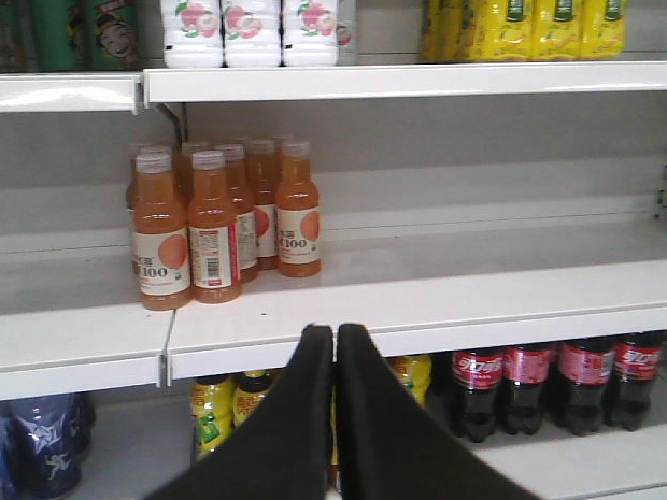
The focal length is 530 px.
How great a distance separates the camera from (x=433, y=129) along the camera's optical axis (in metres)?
0.910

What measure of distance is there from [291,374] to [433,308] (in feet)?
2.007

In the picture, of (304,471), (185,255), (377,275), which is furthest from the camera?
(377,275)

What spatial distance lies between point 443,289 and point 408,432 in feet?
2.230

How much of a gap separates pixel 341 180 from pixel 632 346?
53.3 centimetres

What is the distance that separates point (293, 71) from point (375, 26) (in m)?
0.387

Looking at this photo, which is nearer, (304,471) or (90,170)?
(304,471)

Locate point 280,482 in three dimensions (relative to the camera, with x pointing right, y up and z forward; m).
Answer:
(-0.006, -0.027, 0.063)

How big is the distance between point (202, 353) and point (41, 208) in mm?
437

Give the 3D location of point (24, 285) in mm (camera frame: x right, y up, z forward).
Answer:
(-441, -50, 767)

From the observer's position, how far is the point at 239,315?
672 millimetres

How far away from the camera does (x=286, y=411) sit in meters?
0.082

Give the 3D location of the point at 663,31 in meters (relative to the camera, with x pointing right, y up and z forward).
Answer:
(0.564, 0.374, 0.905)

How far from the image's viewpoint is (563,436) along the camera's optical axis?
89.6 centimetres

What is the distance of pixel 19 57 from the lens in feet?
2.327

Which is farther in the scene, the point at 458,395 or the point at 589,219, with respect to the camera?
the point at 589,219

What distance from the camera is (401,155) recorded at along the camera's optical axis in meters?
0.917

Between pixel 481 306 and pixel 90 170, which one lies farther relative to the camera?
pixel 90 170

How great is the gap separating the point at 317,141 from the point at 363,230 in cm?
17.8

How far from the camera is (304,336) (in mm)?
108

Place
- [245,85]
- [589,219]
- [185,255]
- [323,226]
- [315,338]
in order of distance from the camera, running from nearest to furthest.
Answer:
1. [315,338]
2. [245,85]
3. [185,255]
4. [323,226]
5. [589,219]

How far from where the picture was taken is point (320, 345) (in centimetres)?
10.4

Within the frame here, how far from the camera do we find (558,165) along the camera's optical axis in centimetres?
97.1
